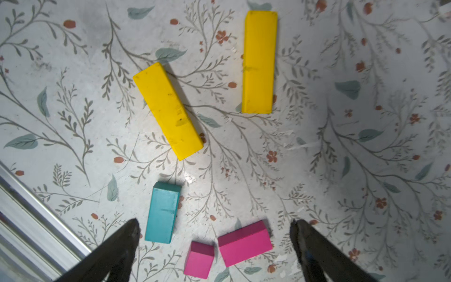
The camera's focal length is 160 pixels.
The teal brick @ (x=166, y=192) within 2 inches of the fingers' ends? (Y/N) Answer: N
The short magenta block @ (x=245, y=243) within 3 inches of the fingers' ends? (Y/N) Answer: N
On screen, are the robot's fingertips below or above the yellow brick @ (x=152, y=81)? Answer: below
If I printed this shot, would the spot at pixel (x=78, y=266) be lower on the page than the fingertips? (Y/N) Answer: Y
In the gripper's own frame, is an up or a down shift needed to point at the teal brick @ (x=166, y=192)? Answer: down
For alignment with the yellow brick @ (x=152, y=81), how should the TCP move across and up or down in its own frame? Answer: left 2.6 inches; up 2.6 inches
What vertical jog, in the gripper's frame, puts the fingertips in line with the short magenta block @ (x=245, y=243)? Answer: down 3.9 inches
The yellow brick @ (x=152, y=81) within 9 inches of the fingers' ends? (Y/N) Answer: Y
